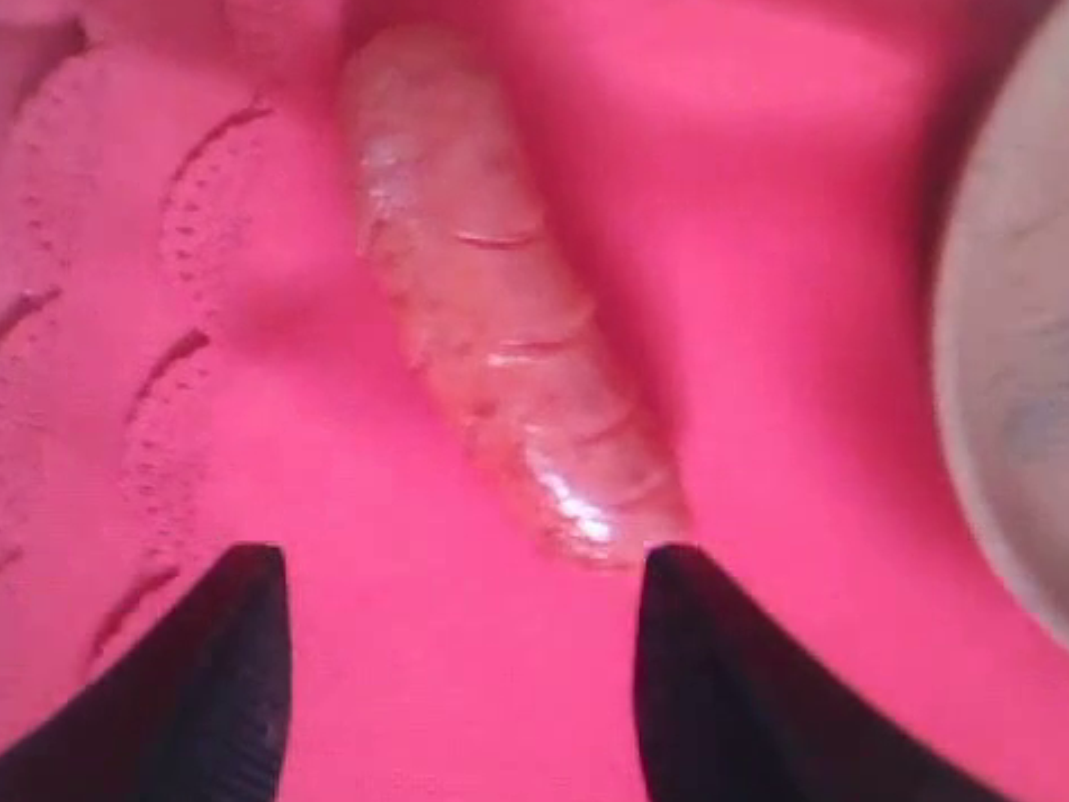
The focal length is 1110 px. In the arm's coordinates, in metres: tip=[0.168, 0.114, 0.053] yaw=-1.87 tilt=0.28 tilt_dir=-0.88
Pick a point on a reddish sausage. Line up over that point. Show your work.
Reddish sausage: pixel (484, 363)
Spot straight below the gripper: (398, 468)
Error right in the image ≈ 0.010 m
Error up in the image ≈ 0.022 m
Image right, in the arm's axes = (cos(yaw), sin(yaw)) = (cos(-1.87), sin(-1.87)) = (-0.295, -0.956)
Image up, in the arm's axes = (-sin(yaw), cos(yaw)) = (0.956, -0.295)
Move = error right × image right + error up × image up = 0.010 × (-0.295, -0.956) + 0.022 × (0.956, -0.295) = (0.018, -0.016) m
New position = tip + move = (0.168, 0.114) + (0.018, -0.016) = (0.186, 0.098) m
Distance to move = √(0.018² + (-0.016)²) = 0.024 m
Lined up before moving (within 0.02 m)? 0.024 ≥ 0.02, so no
